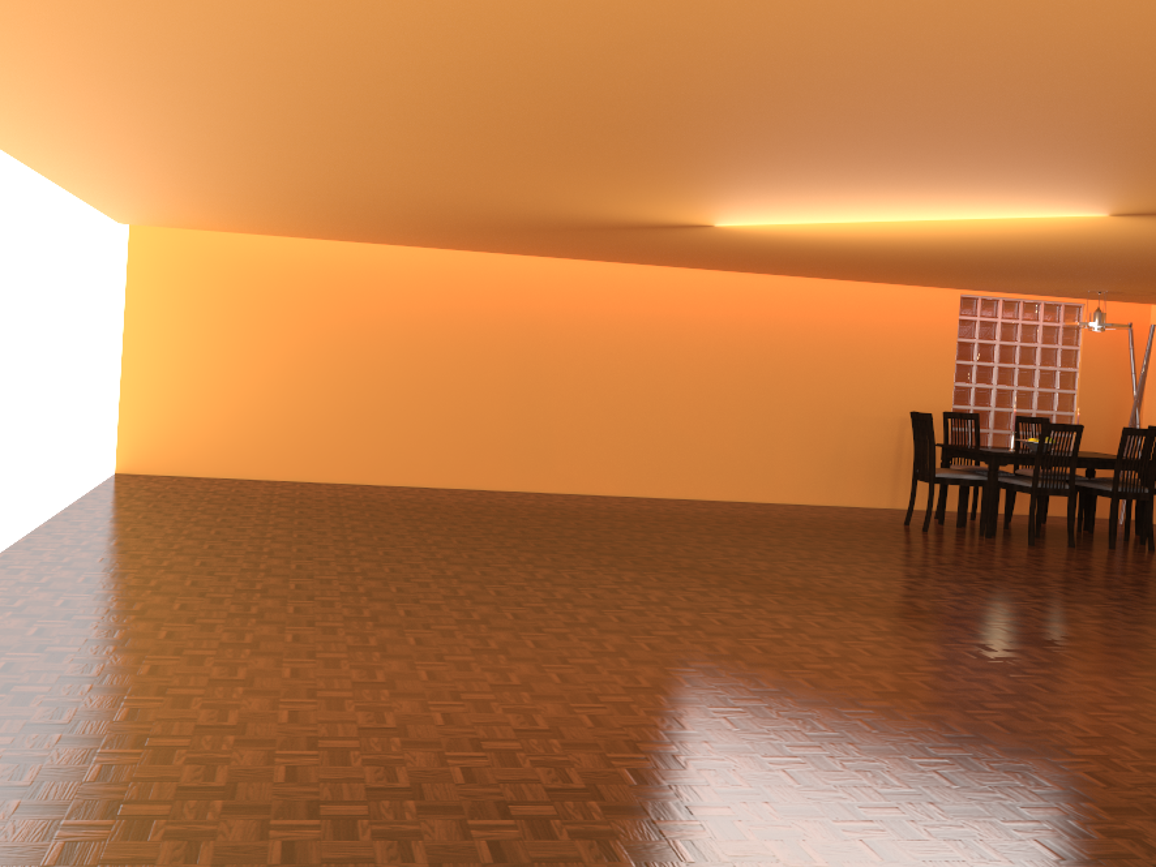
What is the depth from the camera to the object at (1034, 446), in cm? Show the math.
Edge pixels: (1013, 450), (1061, 445)
True size across the line of sight ≈ 33.9 cm
Apparent size = √((1061 − 1013)² + (450 − 445)²) = 48 px
Focal length ≈ 1160 px
Depth = focal length × true size / apparent size = 1160 × 33.9 / 48 = 819.2 cm
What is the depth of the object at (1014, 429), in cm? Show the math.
Edge pixels: (1014, 411), (1014, 450)
True size across the line of sight ≈ 27.2 cm
Apparent size = 450 − 411 = 39 px
Depth = focal length × true size / apparent size = 1160 × 27.2 / 39 = 809.0 cm
